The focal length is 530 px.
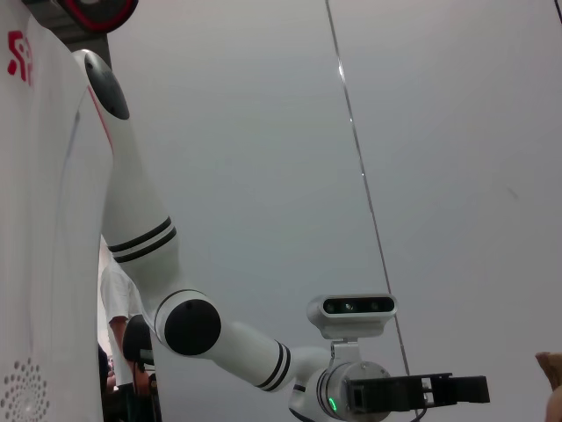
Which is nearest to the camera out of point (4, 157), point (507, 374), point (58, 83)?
point (4, 157)

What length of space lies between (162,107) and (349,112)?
0.365 metres

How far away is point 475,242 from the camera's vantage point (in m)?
1.004

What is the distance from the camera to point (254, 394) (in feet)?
3.046

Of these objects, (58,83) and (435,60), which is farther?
(435,60)

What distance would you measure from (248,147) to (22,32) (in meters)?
0.735

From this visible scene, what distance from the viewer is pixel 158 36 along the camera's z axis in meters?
1.073

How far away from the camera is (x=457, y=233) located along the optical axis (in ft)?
3.301

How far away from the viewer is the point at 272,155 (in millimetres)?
1026

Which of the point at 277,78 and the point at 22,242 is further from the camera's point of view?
the point at 277,78

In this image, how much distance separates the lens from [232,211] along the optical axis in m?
1.002

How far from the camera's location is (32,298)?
0.286 meters

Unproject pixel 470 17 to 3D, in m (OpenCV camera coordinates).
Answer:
(0.375, -0.399, 1.099)

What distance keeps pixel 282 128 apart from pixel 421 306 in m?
0.426

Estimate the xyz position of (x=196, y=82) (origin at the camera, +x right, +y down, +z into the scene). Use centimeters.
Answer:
(-17.9, -25.7, 105.4)

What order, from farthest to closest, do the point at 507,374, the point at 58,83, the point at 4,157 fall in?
the point at 507,374
the point at 58,83
the point at 4,157

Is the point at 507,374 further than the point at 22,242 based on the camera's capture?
Yes

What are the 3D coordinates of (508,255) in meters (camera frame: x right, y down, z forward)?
(0.414, 0.080, 1.000)

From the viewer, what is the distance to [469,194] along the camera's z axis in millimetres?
1022

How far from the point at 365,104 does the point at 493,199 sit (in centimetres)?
30.5

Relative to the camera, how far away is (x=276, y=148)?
3.378 ft

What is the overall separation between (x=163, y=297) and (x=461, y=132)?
2.300 feet

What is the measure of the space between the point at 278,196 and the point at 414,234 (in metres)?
0.267
